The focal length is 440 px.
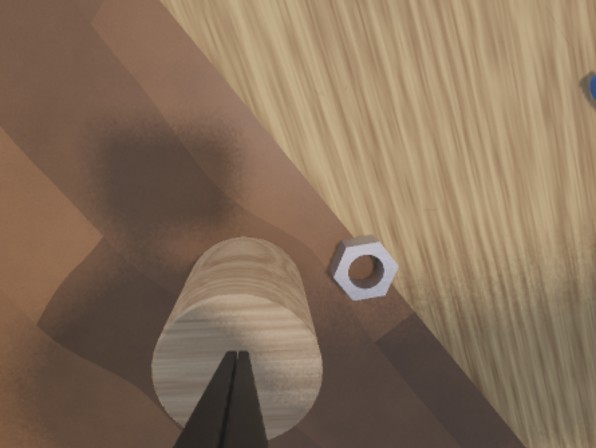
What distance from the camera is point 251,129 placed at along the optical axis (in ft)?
0.640

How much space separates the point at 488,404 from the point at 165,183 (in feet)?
0.663

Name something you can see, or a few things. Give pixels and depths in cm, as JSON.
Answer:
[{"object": "cylinder", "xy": [237, 318], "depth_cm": 13.4}, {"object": "nut", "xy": [374, 279], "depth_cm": 20.7}]

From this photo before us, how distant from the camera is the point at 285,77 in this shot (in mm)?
193

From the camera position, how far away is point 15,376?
8.30 inches

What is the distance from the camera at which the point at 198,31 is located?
0.187 metres

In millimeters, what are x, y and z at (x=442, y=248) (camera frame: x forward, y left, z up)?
(215, -69, -12)

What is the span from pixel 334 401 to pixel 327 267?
0.246ft

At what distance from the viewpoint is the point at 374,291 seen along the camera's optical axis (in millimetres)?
201

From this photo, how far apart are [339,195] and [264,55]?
0.068 meters

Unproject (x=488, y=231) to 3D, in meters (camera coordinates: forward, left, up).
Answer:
(0.215, -0.091, -0.004)

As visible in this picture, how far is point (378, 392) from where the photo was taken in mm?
228

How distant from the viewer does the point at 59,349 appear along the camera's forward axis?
0.688 feet

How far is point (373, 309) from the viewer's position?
21.8 cm
